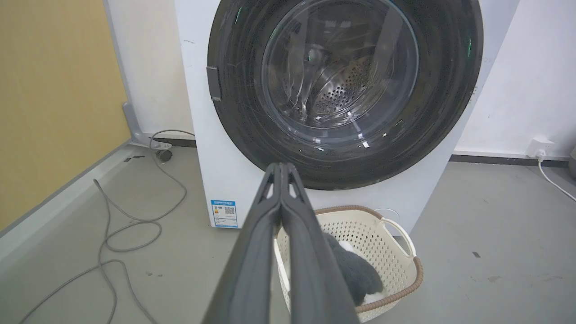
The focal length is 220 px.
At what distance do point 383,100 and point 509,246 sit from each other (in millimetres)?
696

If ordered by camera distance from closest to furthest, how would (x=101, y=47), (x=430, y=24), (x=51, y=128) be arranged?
(x=430, y=24), (x=51, y=128), (x=101, y=47)

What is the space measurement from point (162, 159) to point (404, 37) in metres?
1.043

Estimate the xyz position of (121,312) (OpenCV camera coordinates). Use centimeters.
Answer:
(-38.5, 36.2, 48.8)

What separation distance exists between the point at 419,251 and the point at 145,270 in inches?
31.32

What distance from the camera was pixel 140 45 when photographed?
2.968ft

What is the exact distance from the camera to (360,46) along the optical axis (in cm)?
43.4

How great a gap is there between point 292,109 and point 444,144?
1.198ft

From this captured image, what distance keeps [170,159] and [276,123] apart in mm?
770

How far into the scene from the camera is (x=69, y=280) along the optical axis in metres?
0.540

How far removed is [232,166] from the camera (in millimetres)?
549

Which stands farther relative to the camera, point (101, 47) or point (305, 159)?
point (101, 47)

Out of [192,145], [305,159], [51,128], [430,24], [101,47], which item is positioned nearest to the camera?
[430,24]

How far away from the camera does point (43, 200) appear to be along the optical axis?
66.4 centimetres

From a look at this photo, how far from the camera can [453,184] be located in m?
0.963

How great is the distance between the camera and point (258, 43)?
40.5 cm

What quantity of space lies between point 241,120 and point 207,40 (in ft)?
0.525

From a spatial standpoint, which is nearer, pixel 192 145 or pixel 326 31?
pixel 326 31

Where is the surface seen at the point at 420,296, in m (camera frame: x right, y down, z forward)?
(0.345, 0.358, 0.550)

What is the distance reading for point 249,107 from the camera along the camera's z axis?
45.2 cm

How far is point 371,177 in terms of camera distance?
508 millimetres

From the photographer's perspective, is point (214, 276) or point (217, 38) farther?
point (214, 276)

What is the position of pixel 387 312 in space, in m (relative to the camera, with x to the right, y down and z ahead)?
(0.243, 0.375, 0.518)
